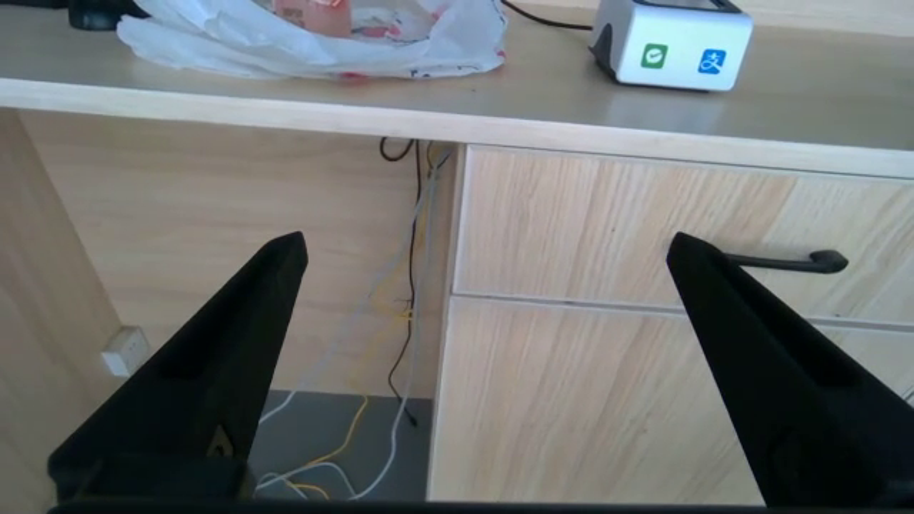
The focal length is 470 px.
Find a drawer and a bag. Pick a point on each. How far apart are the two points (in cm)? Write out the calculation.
Drawer: at (573, 222), depth ≈ 34.0 cm
Bag: at (461, 26), depth ≈ 33.6 cm
Gap in the image plane ≈ 16.4 cm
Depth gap = 34.0 - 33.6 = 0.4 cm
Total distance = √(gap in the image plane² + depth gap²) = √(16.4² + 0.4²) = 16.4 cm
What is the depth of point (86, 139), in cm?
80.0
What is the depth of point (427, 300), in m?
0.98
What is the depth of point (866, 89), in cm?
42.0
